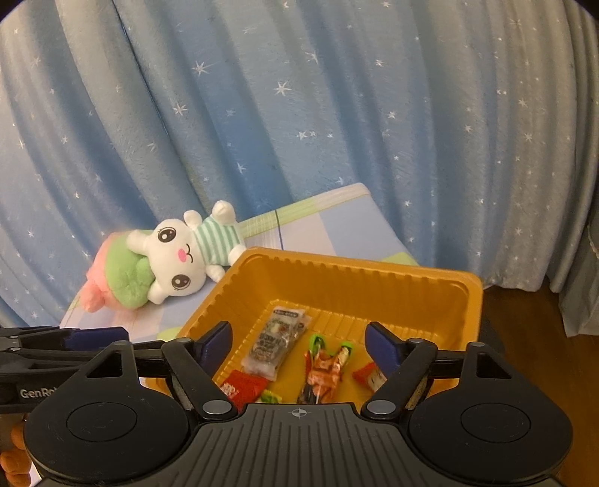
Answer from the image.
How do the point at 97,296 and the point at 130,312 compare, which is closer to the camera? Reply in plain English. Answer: Checking the point at 97,296 against the point at 130,312, the one with less depth is the point at 97,296.
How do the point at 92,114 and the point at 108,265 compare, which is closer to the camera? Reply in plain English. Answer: Of the point at 108,265 and the point at 92,114, the one nearer the lens is the point at 108,265.
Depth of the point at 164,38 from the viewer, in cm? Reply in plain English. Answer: Judging by eye, the point at 164,38 is 36.5 centimetres from the camera.
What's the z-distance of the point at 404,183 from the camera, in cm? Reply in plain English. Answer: Along the camera's viewing axis, the point at 404,183 is 67.0 centimetres out.
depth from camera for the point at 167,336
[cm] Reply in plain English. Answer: Looking through the camera, the point at 167,336 is about 38.0 centimetres away.
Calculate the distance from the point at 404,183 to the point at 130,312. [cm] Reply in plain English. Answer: Between the point at 404,183 and the point at 130,312, the distance is 69.3 centimetres.
